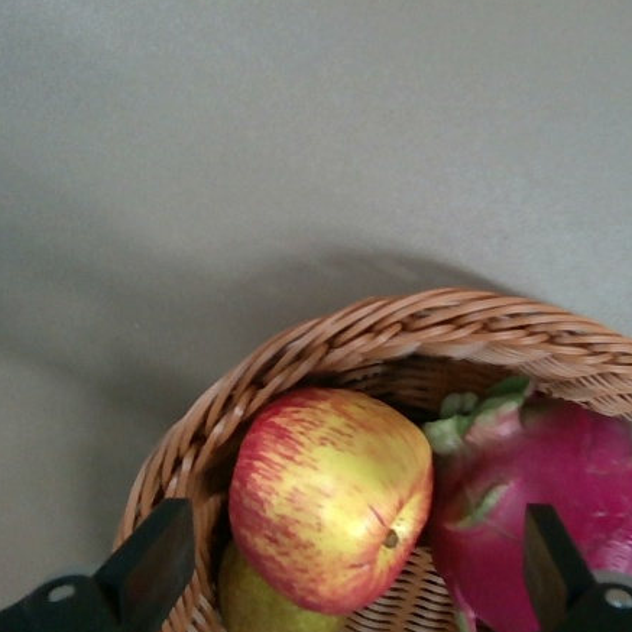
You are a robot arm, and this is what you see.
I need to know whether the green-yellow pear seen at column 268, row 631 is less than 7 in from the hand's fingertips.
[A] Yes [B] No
[A] Yes
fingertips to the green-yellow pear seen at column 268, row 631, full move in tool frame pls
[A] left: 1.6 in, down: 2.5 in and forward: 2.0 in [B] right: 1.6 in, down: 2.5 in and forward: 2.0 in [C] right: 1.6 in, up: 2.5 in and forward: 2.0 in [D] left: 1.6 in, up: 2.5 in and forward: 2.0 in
[A] left: 1.6 in, down: 2.5 in and forward: 2.0 in
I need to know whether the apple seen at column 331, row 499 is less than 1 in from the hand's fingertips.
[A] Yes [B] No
[A] Yes
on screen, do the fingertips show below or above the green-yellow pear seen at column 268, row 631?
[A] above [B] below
[A] above
